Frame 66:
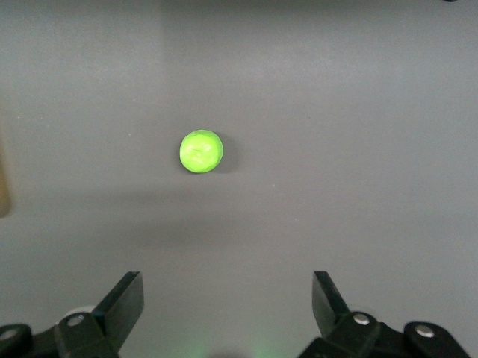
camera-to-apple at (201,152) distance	49.2 centimeters.
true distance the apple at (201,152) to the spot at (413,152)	40.8 centimeters.
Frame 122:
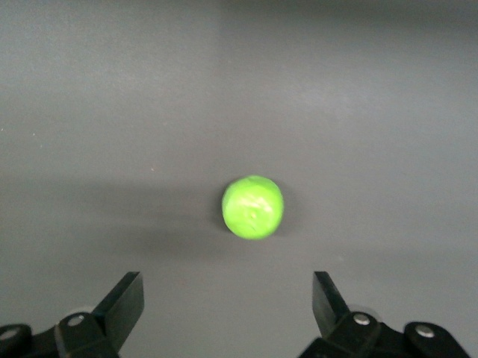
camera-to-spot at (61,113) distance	37.4 centimeters.
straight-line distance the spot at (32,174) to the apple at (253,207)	30.7 centimeters.
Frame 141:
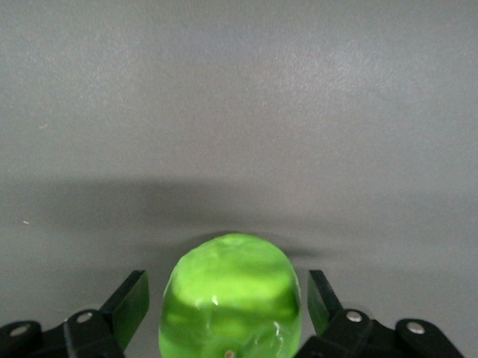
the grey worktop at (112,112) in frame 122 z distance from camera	37.4 centimeters.
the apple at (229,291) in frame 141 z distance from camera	13.2 centimeters.
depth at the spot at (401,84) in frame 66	52.7 centimeters.
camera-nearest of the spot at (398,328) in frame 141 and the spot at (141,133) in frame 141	The spot at (398,328) in frame 141.
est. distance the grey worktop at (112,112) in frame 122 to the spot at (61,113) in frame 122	6.7 centimeters.
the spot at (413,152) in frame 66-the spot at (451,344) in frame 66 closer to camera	The spot at (451,344) in frame 66.
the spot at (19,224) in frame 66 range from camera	58.7 centimeters.
